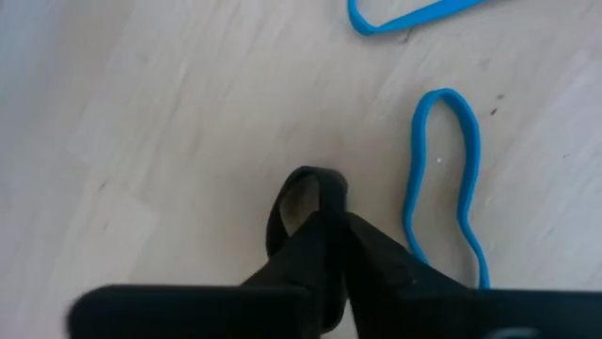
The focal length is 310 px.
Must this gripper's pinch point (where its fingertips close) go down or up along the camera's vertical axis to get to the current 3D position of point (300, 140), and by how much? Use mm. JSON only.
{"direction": "up", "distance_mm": 30}

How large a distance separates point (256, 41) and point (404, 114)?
0.186ft

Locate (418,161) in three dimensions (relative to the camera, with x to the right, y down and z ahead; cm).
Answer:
(3.8, -0.4, 10.0)

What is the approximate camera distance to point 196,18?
4.20 inches

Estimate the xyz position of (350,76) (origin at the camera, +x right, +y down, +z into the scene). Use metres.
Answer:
(0.016, -0.032, 0.103)

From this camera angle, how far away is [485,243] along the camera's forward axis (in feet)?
0.34

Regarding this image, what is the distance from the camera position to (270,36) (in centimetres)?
10.4

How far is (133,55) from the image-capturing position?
0.362ft

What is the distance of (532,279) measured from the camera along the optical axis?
101mm

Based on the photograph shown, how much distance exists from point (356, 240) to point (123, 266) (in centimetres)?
9.3

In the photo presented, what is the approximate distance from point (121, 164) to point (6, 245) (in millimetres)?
62

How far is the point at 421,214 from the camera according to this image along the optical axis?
0.10 m

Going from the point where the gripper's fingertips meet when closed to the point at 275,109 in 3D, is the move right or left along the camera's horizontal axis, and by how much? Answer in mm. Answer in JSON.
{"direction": "left", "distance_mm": 20}

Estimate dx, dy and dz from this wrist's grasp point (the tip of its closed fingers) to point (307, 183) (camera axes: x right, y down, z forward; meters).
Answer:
(-0.009, -0.015, -0.002)

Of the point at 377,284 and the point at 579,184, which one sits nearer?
the point at 377,284

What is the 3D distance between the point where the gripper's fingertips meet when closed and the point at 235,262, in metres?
0.04

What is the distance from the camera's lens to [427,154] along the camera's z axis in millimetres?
102

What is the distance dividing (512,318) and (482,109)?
0.08 meters

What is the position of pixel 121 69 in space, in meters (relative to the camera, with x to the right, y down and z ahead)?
(-0.067, -0.038, 0.111)

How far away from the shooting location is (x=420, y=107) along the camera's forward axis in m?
0.10

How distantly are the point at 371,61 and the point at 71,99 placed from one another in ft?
0.37

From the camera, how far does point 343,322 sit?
110 millimetres

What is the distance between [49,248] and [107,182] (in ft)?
0.13

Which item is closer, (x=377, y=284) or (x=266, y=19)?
(x=377, y=284)
